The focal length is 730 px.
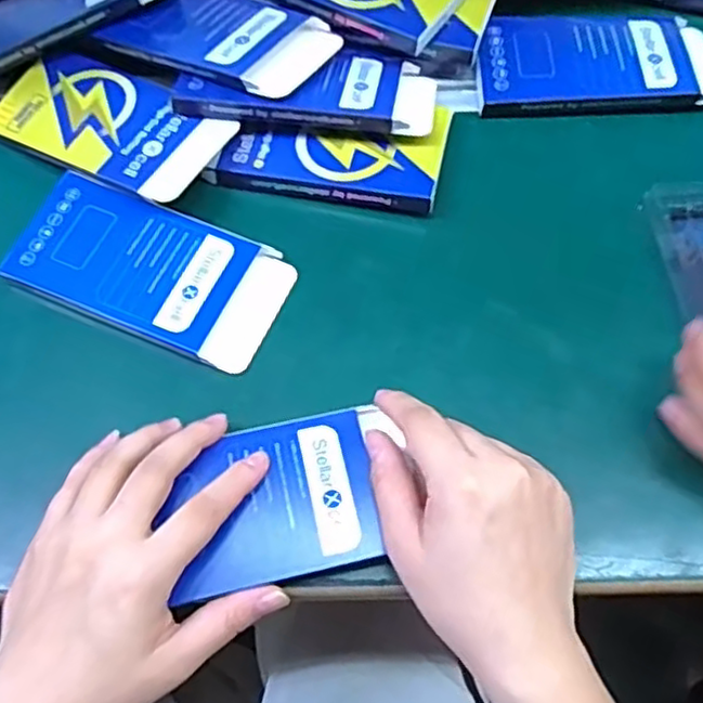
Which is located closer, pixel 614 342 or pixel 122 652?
pixel 122 652

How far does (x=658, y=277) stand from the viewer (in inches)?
16.40

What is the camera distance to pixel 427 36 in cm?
45.6

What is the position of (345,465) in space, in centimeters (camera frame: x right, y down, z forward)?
(-0.3, 5.7, 36.4)

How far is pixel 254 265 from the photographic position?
1.367 ft

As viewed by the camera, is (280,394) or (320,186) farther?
(320,186)

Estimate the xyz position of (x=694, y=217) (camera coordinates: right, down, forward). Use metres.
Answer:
(0.200, -0.078, 0.435)

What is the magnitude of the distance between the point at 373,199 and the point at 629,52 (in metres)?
0.198

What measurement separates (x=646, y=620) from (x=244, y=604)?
73.4 cm

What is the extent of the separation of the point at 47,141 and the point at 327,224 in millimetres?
181

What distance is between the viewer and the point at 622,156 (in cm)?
45.4

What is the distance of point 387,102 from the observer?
17.27 inches

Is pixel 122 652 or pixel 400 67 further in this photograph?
pixel 400 67

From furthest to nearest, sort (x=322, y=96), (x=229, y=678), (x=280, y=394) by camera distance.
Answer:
(x=229, y=678)
(x=322, y=96)
(x=280, y=394)

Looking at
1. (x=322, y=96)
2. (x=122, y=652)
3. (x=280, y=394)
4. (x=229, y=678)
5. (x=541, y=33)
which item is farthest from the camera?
(x=229, y=678)

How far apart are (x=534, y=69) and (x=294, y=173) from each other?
0.171 m

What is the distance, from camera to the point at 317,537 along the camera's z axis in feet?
1.146

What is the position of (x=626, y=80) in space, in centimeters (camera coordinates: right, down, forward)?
(17.2, -17.0, 46.8)

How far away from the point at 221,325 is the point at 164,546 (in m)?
0.128

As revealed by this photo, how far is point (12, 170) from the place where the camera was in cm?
45.5

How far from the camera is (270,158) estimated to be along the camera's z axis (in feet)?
1.472

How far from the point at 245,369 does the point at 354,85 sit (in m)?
0.189

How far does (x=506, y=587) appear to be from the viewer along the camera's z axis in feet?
1.002
